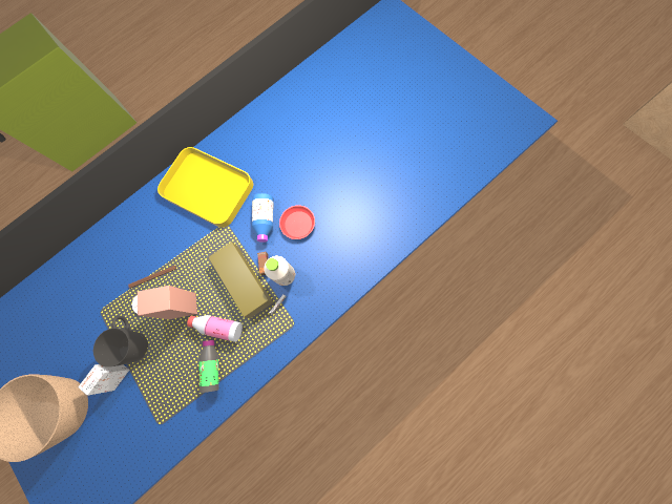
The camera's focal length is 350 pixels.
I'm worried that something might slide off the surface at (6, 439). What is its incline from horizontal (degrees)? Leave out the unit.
81
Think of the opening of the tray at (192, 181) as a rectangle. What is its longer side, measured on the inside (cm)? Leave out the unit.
24.9
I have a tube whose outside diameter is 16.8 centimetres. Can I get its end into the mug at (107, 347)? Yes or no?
No.
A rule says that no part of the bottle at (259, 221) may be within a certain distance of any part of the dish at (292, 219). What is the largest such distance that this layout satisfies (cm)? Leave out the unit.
1.8
